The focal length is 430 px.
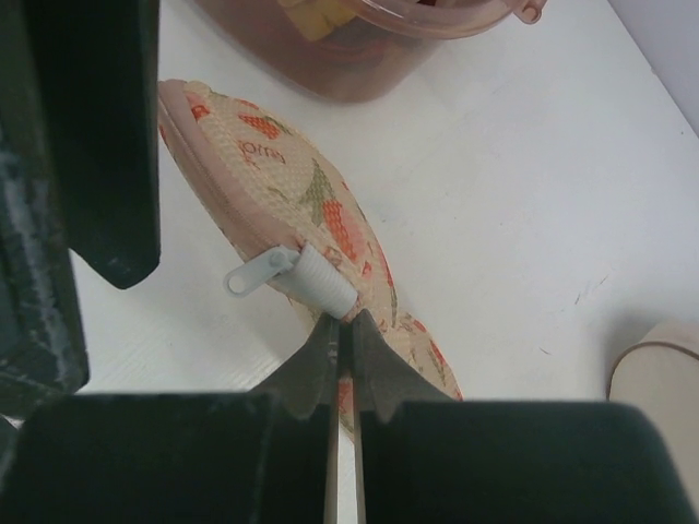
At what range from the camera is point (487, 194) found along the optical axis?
1.358 feet

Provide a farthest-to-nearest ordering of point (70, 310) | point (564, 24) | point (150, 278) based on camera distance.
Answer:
point (564, 24) → point (150, 278) → point (70, 310)

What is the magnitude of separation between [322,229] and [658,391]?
1.275 feet

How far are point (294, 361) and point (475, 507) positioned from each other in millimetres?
71

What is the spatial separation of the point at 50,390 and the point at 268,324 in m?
0.272

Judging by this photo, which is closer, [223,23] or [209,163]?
[209,163]

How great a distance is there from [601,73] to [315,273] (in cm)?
51.3

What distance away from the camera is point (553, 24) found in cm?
46.3

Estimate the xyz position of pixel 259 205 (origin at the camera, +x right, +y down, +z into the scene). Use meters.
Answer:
(-0.027, -0.018, 0.124)

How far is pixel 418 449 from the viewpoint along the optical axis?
0.109 ft

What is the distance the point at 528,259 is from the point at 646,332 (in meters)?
0.171

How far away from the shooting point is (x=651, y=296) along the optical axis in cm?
47.0

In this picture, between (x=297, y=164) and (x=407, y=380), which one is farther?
(x=297, y=164)

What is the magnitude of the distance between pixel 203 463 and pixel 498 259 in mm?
410

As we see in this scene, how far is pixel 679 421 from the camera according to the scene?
35.4cm

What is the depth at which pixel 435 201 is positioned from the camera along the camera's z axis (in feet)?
1.295

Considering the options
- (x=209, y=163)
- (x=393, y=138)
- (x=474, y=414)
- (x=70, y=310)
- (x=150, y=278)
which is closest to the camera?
(x=474, y=414)

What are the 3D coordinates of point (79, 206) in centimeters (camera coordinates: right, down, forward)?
(-5.6, -1.3, 8.7)

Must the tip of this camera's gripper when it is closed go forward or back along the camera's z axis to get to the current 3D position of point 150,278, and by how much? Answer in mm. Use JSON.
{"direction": "forward", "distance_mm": 163}

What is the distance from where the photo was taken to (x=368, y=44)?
332 millimetres

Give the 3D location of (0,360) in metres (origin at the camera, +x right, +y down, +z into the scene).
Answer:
(-0.051, 0.013, 0.061)

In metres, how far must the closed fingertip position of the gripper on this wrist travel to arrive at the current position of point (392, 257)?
0.231

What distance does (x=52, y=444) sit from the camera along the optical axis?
0.032 metres

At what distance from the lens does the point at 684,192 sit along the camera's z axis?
50.3 centimetres

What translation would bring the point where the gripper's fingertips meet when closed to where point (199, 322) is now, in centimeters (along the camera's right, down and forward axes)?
(-11.3, 2.4, 17.1)

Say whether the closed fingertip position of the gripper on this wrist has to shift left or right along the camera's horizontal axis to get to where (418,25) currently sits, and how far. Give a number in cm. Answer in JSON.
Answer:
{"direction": "right", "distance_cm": 3.7}

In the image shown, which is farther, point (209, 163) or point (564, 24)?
point (564, 24)
